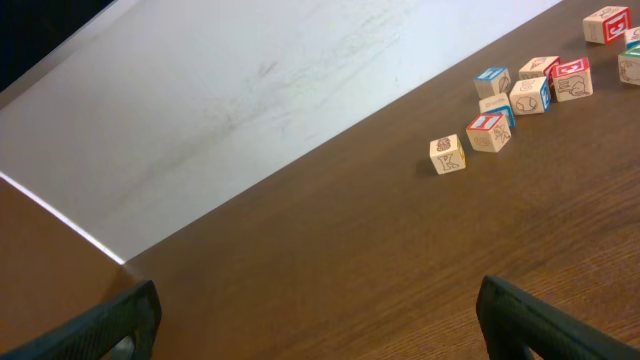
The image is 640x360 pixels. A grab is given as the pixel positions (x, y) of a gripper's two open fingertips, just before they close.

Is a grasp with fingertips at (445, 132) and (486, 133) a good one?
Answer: No

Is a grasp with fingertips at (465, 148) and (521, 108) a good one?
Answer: No

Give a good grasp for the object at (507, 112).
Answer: [[461, 136], [536, 120]]

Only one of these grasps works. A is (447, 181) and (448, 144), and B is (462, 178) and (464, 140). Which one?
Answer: A

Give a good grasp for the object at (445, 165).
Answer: [[428, 167], [474, 154]]

